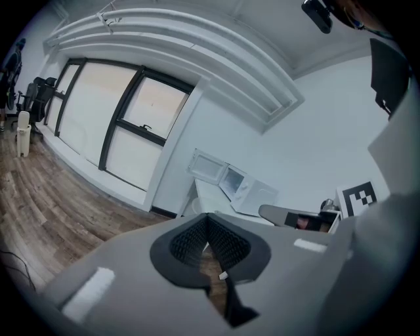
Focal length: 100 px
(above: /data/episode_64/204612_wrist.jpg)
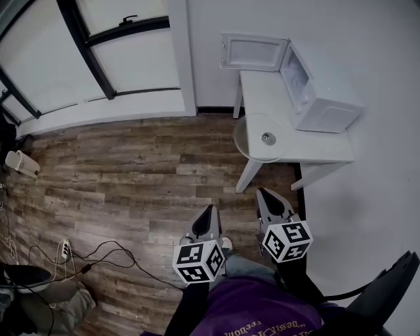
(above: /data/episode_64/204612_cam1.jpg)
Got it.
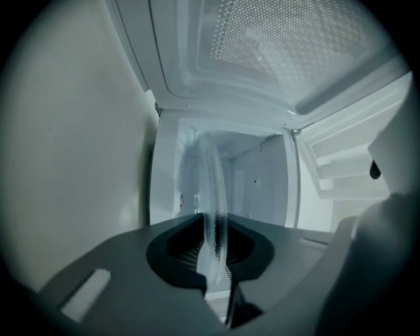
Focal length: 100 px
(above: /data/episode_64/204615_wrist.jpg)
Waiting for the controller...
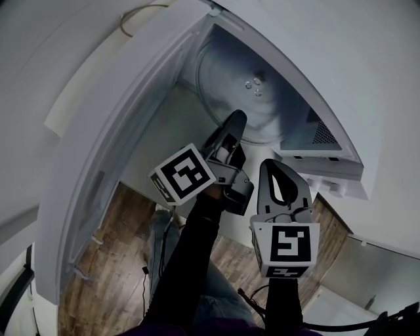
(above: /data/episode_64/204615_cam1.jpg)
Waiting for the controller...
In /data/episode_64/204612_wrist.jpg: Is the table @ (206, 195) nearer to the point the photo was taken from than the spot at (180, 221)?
No.
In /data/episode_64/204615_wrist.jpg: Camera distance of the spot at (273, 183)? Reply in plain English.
The depth at the spot at (273, 183) is 0.172 m.
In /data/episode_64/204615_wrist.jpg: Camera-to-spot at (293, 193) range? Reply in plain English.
Measured from the camera, the spot at (293, 193) is 0.135 m away.
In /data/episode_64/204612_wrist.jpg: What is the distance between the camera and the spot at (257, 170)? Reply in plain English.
From the lens, the spot at (257, 170) is about 1.057 m away.
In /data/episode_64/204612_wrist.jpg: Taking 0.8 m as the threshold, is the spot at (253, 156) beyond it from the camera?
Yes.
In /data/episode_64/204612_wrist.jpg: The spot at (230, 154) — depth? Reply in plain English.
The spot at (230, 154) has a depth from the camera of 1.194 m.
